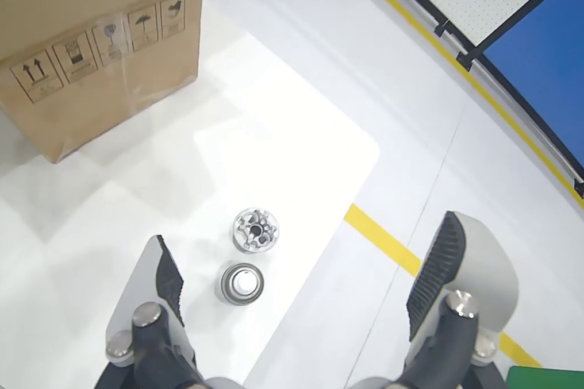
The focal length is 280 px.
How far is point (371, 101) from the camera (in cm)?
149.7
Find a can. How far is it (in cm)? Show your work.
Position in the image: (241, 284)
Edges: (220, 284), (264, 284)
Apparent size = 264 − 220 = 44 px
Physical size ≈ 4.5 cm
Depth = focal length × physical size ÷ apparent size = 280 × 4.5 ÷ 44 = 28.6 cm
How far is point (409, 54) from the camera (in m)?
1.770
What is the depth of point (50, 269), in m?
0.298
